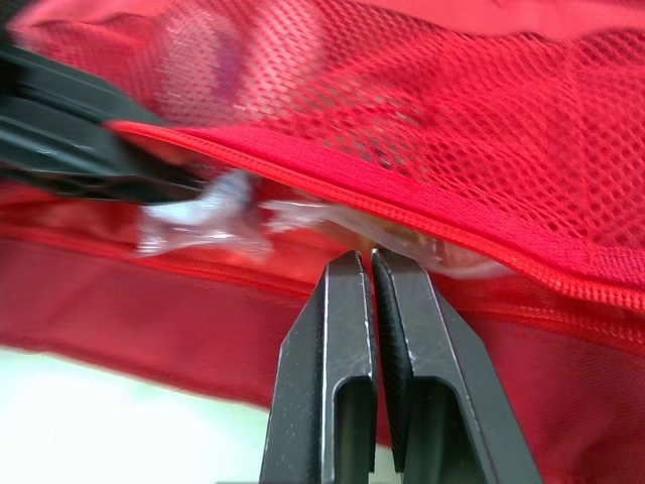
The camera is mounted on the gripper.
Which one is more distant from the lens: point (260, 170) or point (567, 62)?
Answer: Ranking point (260, 170) and point (567, 62) by depth, the farther comes out as point (567, 62).
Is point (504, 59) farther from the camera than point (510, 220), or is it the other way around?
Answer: In terms of distance to the camera, between point (504, 59) and point (510, 220) the larger belongs to point (504, 59).
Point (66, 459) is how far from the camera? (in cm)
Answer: In this image, the depth of point (66, 459) is roughly 10.7 cm.
